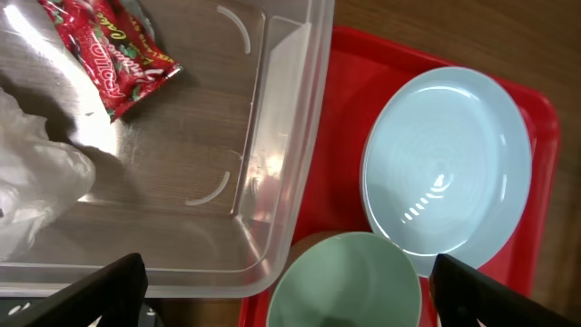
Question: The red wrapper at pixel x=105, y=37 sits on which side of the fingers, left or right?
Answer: left

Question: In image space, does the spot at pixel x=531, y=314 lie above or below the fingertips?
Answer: below

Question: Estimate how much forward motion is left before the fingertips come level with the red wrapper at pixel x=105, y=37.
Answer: approx. 4.3 inches

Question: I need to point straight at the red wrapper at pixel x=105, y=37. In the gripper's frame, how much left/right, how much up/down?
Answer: left: 4.1 inches and up: 2.5 inches

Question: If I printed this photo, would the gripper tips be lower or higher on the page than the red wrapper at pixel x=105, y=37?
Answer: lower

